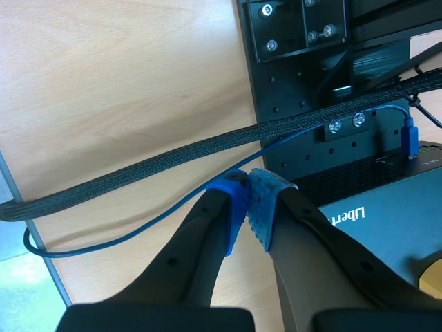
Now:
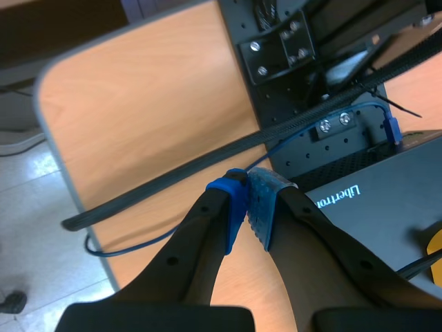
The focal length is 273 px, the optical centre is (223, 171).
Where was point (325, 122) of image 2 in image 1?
[336, 121]
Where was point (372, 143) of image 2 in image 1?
[382, 150]
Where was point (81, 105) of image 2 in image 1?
[20, 58]
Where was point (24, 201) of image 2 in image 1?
out of view
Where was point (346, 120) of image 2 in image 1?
[359, 121]
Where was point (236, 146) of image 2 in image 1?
[226, 141]
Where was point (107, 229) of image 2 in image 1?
[51, 224]
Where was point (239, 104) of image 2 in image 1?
[236, 85]
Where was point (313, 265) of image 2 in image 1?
on the gripper
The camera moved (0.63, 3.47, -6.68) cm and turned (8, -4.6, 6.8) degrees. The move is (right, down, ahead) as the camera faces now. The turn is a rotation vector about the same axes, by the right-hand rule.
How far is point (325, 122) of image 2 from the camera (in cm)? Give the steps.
In image 1: (336, 121)
Lens distortion: small
Without the rotation = (336, 121) rotated by (-8, 4.6, -6.8) degrees = (355, 144)
Disparity in x = 355 − 325 = 30 px
Pixels from centre = 355 − 223 = 132 px
Depth = (focal length × move right − pixels from centre × move ahead) ÷ disparity = (273 × 0.63 − 132 × (-6.68)) ÷ 30 = (171.99 − (-881.76)) ÷ 30 = 1053.75 ÷ 30 = 35.1 cm
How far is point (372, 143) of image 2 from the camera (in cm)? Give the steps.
In image 1: (382, 150)
Lens distortion: small
Without the rotation = (382, 150) rotated by (-8, 4.6, -6.8) degrees = (410, 167)
Disparity in x = 410 − 372 = 38 px
Pixels from centre = 410 − 223 = 187 px
Depth = (focal length × move right − pixels from centre × move ahead) ÷ disparity = (273 × 0.63 − 187 × (-6.68)) ÷ 38 = (171.99 − (-1249.16)) ÷ 38 = 1421.15 ÷ 38 = 37.4 cm
